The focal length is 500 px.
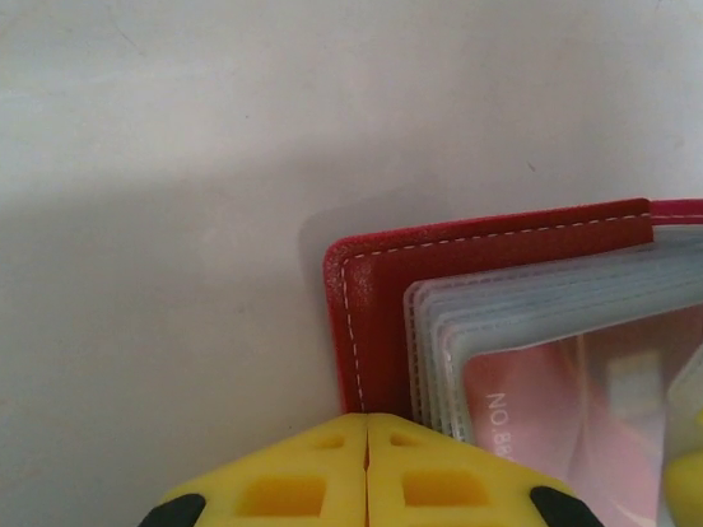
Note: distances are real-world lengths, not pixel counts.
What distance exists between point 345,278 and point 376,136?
0.029 meters

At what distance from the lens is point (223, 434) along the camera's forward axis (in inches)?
3.31

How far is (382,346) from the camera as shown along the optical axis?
0.286ft

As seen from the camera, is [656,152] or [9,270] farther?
[656,152]

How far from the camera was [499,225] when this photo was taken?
83mm

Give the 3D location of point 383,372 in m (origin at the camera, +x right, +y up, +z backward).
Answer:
(0.006, -0.019, -0.088)

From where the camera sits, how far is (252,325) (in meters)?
0.086

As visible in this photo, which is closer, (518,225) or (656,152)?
(518,225)

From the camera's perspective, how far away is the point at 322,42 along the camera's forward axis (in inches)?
3.52

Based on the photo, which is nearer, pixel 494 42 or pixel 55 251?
pixel 55 251

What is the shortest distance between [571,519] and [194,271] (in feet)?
0.205

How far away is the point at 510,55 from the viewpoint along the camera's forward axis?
0.356 ft

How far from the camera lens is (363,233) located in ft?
0.310

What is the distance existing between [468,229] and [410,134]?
26mm

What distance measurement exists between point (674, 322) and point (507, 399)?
29 mm

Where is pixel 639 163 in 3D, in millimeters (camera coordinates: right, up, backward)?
(76, 26, -129)

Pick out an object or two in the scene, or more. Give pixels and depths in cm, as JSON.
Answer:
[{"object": "reddish credit card", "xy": [549, 393], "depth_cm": 8.2}]

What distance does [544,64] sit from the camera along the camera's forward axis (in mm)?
113
